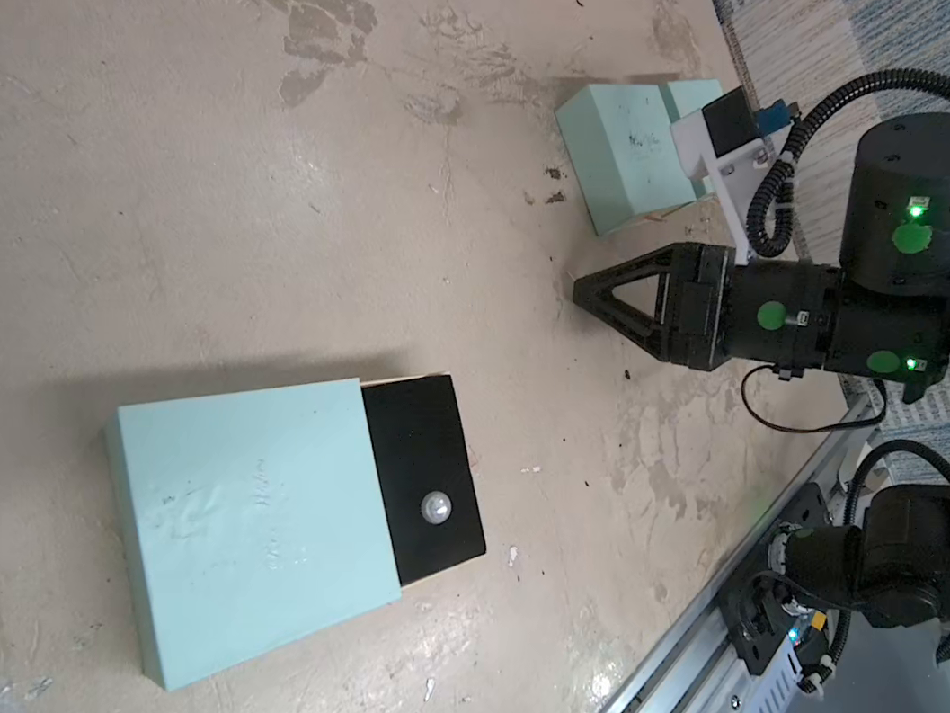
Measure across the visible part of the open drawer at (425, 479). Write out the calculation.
Physical span ~ 8.5 cm
Edges: (405, 379), (444, 570)
Span in pixels = sqrt((444 - 405)**2 + (570 - 379)**2) = 195 px
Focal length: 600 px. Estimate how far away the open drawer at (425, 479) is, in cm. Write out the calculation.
Distance from the camera = focal length * physical span / span in pixels = 600 * 8.5 / 195 = 26.2 cm
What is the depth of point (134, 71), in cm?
25.3
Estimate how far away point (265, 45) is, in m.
0.293
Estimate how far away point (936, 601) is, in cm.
41.0
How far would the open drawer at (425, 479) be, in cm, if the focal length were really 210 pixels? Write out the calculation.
Distance from the camera = focal length * physical span / span in pixels = 210 * 8.5 / 195 = 9.2 cm
